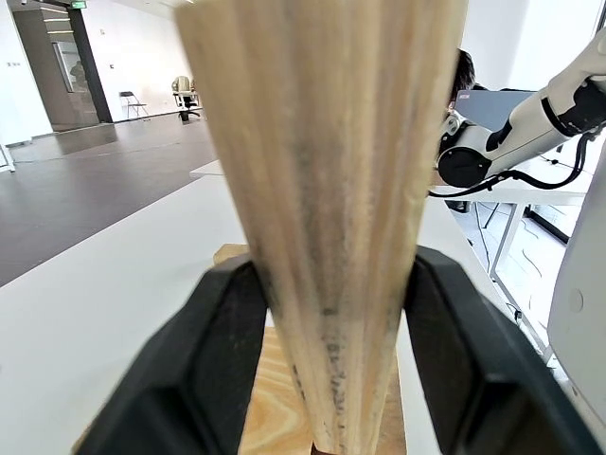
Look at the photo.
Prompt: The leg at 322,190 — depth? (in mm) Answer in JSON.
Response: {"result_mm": 58}

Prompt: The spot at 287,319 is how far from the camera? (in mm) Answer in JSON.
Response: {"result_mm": 84}

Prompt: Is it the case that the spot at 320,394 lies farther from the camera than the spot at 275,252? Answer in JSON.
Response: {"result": true}

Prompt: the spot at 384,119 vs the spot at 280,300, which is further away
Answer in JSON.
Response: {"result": "spot at 280,300"}

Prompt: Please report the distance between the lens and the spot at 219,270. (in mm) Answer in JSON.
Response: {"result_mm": 74}

